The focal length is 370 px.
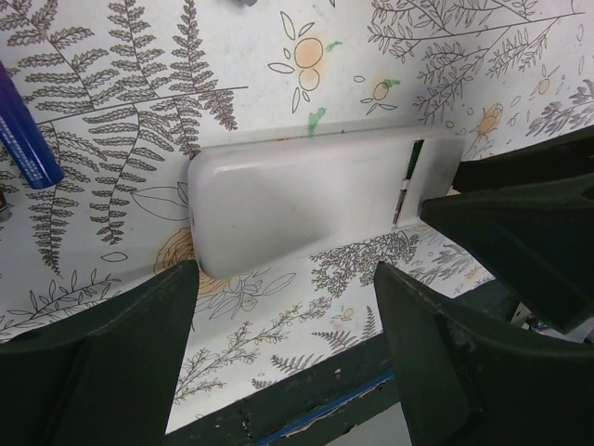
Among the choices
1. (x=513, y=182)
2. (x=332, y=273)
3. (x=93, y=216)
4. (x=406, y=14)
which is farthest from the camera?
(x=332, y=273)

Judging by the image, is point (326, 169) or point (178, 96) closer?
point (178, 96)

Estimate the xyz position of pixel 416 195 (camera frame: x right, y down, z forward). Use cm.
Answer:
(6.4, -1.6, 18.5)

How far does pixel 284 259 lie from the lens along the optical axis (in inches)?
6.43

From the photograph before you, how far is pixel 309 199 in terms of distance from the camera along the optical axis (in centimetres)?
15.2

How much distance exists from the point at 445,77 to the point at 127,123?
0.150 meters

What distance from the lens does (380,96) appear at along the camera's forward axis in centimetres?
16.7

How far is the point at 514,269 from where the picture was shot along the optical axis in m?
0.162

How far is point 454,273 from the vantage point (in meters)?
0.284

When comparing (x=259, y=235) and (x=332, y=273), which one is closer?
(x=259, y=235)

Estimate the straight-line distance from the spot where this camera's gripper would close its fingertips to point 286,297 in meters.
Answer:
0.057

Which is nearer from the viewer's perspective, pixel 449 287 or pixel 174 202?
pixel 174 202

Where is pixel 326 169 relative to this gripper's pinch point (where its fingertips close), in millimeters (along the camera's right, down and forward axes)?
(16, -41, 0)

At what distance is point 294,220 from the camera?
15.4 centimetres

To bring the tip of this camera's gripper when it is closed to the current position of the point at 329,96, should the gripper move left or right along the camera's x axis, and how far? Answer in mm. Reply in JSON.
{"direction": "right", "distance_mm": 18}

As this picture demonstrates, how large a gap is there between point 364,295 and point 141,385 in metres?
0.169

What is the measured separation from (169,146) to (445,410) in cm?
11.8

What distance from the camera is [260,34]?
129mm

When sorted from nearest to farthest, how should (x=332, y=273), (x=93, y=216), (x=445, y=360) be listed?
(x=445, y=360)
(x=93, y=216)
(x=332, y=273)

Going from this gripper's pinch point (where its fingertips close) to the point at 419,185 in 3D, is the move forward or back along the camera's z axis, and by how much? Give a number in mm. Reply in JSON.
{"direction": "forward", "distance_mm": 33}

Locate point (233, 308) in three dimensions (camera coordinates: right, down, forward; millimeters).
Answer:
(-29, 42, 187)

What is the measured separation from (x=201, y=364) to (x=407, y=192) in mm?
141

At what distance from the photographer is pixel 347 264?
215 mm

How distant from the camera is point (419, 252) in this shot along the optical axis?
0.803 ft

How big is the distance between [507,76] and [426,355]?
182mm

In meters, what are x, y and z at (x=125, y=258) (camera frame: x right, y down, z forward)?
(-0.066, 0.013, 0.146)

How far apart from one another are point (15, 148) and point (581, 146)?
0.209 metres
